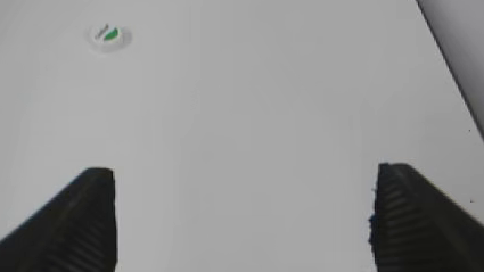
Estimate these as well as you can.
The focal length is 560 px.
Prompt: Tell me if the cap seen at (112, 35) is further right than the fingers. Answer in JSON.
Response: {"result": false}

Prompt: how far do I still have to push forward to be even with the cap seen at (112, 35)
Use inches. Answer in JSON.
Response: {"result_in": 16.3}

